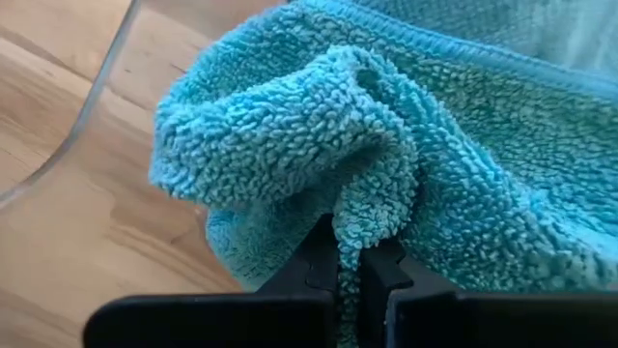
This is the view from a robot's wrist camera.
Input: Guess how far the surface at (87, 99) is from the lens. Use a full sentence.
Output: The surface at (87, 99) sits 0.159 m from the camera.
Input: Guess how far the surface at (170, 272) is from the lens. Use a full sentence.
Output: The surface at (170, 272) sits 0.167 m from the camera.
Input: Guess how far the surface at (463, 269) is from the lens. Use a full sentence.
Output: The surface at (463, 269) sits 0.088 m from the camera.
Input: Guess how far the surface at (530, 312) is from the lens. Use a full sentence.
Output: The surface at (530, 312) sits 0.034 m from the camera.
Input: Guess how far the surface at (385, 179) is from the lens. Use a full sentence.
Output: The surface at (385, 179) sits 0.087 m from the camera.
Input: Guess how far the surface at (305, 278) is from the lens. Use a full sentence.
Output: The surface at (305, 278) sits 0.063 m from the camera.
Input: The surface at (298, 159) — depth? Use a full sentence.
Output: Measured from the camera, the surface at (298, 159) is 0.083 m away.
